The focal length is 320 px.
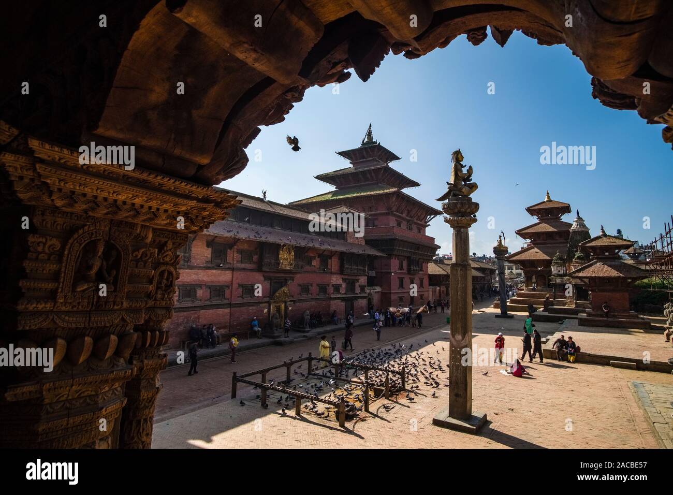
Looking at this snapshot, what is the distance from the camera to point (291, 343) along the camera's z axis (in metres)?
21.8

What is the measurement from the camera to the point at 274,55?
2.43 metres

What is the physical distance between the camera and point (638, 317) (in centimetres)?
2642

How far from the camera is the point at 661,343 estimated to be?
18469 mm

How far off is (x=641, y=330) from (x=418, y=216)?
2619cm

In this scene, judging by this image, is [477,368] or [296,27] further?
[477,368]

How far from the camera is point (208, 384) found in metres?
13.4

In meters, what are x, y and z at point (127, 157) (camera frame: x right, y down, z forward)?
(-1.86, -0.80, 2.86)

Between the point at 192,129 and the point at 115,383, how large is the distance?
2.62 m

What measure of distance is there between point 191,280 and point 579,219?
4942cm

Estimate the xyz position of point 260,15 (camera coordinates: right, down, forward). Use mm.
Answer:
(-536, -1631, 2258)

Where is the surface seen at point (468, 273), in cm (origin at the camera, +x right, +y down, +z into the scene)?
(384, 76, 934)

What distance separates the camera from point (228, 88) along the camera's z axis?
3086mm

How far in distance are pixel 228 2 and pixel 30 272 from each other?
2.65m

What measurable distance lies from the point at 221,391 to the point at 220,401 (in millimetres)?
1243

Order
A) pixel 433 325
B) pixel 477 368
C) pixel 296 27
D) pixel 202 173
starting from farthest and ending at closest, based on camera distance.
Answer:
pixel 433 325 → pixel 477 368 → pixel 202 173 → pixel 296 27

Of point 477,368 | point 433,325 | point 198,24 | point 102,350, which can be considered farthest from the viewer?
point 433,325

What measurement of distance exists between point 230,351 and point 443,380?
11471mm

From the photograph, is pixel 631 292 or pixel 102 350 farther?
pixel 631 292

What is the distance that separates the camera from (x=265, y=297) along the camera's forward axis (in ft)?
74.4

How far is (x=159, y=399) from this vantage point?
37.6 feet

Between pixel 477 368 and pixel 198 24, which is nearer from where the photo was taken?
pixel 198 24

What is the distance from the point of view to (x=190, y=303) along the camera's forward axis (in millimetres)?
17766
